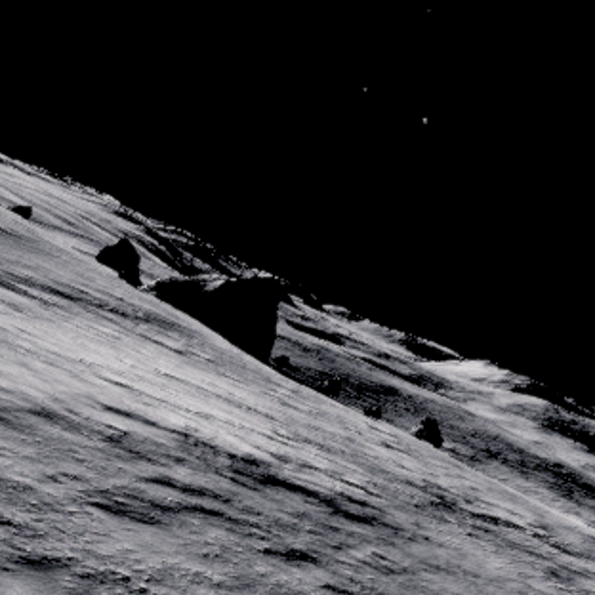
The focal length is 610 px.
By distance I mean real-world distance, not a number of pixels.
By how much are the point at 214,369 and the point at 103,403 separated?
1173 centimetres

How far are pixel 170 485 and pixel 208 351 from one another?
1945 cm

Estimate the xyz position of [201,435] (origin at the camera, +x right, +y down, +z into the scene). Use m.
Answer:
(-2.55, 3.81, 16.19)

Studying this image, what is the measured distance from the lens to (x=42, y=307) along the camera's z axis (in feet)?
78.9

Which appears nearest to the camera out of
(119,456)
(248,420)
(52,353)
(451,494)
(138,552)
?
(138,552)

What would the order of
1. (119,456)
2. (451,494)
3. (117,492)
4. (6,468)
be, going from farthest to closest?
(451,494) > (119,456) > (117,492) > (6,468)

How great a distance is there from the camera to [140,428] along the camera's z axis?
1465 cm

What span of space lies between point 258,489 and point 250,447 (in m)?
3.37

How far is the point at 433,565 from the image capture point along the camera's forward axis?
44.8 feet

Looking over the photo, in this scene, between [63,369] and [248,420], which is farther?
[248,420]

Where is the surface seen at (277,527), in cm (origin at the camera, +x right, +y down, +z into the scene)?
(-41, 477, 1197)

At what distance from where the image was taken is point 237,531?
36.0ft

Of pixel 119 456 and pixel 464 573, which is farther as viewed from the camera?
pixel 464 573

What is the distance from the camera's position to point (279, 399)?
87.0 feet

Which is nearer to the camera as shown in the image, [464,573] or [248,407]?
[464,573]

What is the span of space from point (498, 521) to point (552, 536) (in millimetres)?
3103

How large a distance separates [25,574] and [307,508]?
25.8ft

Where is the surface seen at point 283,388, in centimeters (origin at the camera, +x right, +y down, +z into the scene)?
(-65, 469, 3005)

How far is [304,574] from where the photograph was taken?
10.3 meters

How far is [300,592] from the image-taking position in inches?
376

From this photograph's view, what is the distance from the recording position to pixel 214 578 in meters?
8.86

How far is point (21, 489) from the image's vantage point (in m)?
9.27

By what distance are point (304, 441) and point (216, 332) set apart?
26.3 meters
